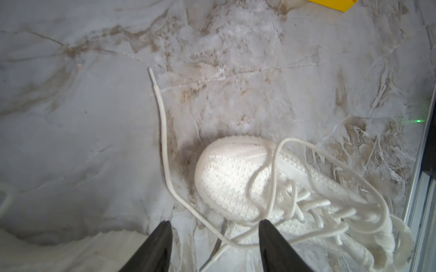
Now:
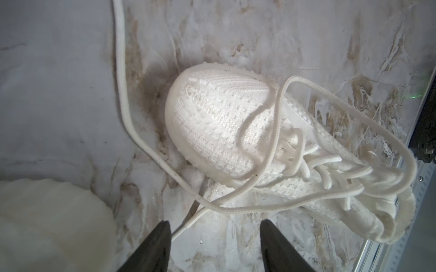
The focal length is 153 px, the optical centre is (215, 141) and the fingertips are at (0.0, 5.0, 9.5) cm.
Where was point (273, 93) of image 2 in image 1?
[270, 154]
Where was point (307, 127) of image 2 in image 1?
[301, 175]
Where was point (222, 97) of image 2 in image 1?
[232, 163]
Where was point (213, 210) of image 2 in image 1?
[233, 246]
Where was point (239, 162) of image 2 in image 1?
[249, 210]
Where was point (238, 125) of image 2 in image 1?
[246, 181]
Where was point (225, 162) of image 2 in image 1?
[238, 211]
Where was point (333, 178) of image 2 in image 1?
[324, 218]
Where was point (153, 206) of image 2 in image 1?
[188, 244]
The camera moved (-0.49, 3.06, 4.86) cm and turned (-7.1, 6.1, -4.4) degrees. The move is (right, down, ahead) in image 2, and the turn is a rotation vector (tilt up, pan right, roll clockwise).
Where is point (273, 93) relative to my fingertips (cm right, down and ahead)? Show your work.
Same point in image 1: (270, 154)
Lens distortion: small, but non-square pixels can throw off triangulation
Depth ~ 11.7 cm
Right of the camera ~ 4.4 cm
Down from the camera ~ -3.5 cm
Offset = (right, down, depth) - fingertips = (4.4, -3.5, 11.7) - (0.0, 5.0, 9.5) = (4.4, -8.5, 2.2) cm
Between the fingers? no
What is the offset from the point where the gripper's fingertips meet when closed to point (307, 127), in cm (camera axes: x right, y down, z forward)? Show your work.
Same point in image 1: (301, 175)
Lens distortion: small, but non-square pixels can throw off triangulation
Depth ~ 12.1 cm
Right of the camera = (x - centre x) * depth / focal length = (307 - 215) * 12.1 / 153 = 7.3 cm
Down from the camera = (y - centre y) * depth / focal length = (127 - 141) * 12.1 / 153 = -1.1 cm
Offset = (right, down, depth) - fingertips = (7.3, -1.1, 12.1) - (0.0, 5.0, 9.5) = (7.3, -6.1, 2.6) cm
Between the fingers? no
